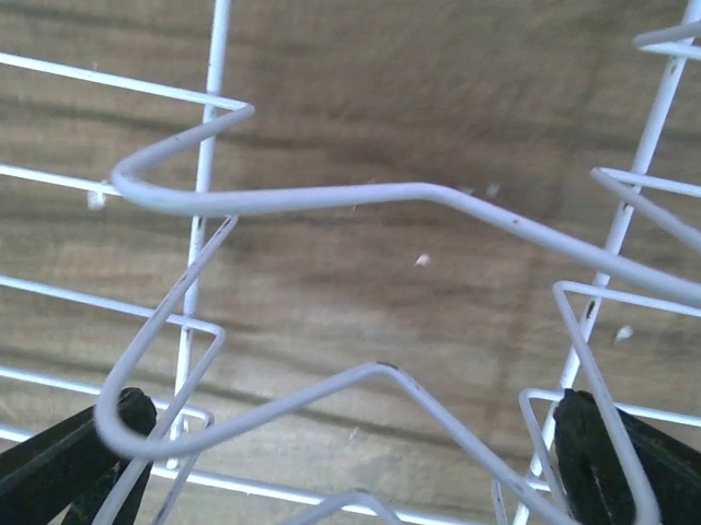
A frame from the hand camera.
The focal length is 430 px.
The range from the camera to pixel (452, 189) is 13 cm.
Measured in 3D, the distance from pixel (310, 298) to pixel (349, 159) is 5 cm.
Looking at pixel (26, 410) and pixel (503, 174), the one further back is pixel (26, 410).
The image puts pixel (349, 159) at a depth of 13 cm.
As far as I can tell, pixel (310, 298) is 14 cm from the camera.
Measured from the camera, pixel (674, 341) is 14 cm away.
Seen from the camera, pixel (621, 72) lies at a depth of 12 cm.
